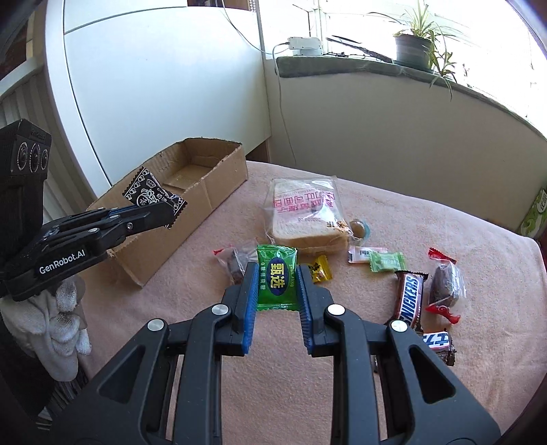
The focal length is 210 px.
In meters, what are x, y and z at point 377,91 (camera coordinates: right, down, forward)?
(0.310, -0.374, 0.499)

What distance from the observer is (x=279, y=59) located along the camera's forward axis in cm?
57.1

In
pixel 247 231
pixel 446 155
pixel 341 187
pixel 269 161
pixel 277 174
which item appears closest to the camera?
pixel 247 231

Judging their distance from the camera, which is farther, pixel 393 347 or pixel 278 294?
pixel 278 294

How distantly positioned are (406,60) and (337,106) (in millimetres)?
293

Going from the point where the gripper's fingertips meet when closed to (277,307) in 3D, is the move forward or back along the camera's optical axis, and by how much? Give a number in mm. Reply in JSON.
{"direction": "back", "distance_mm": 22}

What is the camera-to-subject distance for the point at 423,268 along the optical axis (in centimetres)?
19.0

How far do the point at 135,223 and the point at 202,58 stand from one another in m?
0.500

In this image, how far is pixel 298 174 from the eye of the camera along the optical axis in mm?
346

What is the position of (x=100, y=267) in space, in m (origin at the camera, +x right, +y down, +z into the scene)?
(-0.262, 0.078, 0.229)

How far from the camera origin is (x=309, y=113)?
65.5cm

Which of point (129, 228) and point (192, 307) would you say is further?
point (192, 307)

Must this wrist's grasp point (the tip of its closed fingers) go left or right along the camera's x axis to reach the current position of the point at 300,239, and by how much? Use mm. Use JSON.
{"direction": "right", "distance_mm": 25}

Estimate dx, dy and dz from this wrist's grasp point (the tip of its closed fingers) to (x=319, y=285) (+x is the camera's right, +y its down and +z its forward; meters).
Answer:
(0.044, 0.033, 0.070)

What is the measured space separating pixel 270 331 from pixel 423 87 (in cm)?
68.9

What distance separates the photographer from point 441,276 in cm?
15.2

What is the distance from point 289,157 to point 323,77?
0.344 m

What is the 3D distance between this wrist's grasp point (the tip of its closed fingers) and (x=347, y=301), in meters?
0.098

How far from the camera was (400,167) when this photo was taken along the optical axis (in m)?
0.607

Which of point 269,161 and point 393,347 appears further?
point 269,161

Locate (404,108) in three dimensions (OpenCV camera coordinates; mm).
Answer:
(390, -324, 485)

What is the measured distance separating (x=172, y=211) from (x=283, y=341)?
5.62 inches

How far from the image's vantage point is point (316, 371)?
0.446 ft

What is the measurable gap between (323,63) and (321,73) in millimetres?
38

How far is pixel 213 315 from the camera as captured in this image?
7.3 centimetres

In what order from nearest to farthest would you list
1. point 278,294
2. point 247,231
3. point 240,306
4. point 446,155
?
1. point 240,306
2. point 278,294
3. point 247,231
4. point 446,155

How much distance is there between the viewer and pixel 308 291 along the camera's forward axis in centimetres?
9.0
